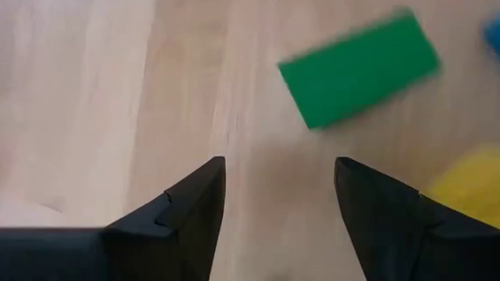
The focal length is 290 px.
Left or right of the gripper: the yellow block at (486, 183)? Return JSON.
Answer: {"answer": "right"}
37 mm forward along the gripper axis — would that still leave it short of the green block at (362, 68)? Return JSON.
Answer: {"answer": false}
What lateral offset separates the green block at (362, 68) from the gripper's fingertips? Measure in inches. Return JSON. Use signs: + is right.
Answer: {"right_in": 1.4}
